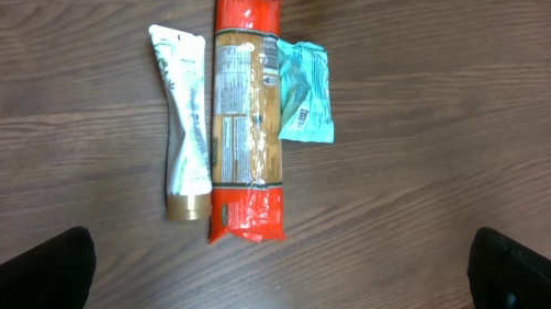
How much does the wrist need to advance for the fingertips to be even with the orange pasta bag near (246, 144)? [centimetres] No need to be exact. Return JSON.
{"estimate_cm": 28}
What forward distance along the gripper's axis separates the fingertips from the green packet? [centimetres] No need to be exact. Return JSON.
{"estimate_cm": 33}
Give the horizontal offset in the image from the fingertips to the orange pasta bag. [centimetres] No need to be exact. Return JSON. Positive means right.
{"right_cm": -3}
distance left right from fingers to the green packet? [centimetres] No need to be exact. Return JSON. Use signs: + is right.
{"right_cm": 4}
